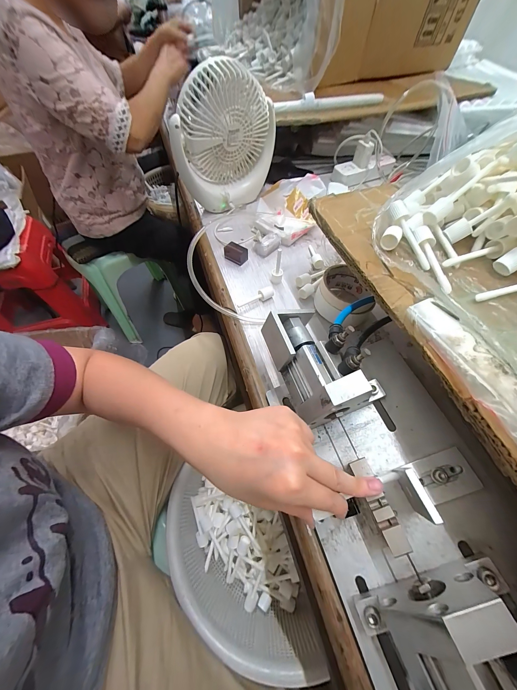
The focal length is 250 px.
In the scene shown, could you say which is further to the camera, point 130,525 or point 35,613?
point 130,525

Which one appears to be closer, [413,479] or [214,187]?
[413,479]

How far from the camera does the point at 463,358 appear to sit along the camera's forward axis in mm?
184

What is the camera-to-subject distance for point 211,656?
0.31 metres

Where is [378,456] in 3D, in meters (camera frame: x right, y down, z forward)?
(0.119, 0.111, 0.249)

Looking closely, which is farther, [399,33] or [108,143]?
[399,33]

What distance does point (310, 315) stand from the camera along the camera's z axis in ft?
1.01

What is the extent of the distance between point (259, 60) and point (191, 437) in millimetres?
961

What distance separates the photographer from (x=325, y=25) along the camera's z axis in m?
0.51

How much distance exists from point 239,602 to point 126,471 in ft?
0.94

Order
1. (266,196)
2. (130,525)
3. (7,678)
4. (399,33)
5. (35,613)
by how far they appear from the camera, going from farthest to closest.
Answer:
(399,33) → (266,196) → (130,525) → (35,613) → (7,678)

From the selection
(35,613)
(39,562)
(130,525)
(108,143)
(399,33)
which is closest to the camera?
(35,613)

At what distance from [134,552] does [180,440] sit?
0.26 m

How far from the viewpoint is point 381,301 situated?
0.800 ft

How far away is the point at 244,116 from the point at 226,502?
667 mm

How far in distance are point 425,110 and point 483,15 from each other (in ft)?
2.46

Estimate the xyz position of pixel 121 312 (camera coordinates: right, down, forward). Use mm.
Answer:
(-581, -136, 1058)

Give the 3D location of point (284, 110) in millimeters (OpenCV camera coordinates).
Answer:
(54, -485, 518)

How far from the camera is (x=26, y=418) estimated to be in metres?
0.22

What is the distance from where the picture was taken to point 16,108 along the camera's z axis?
1.827 feet

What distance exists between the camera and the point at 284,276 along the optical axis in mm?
452

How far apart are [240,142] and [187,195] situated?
0.486 feet

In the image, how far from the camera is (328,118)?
545 millimetres
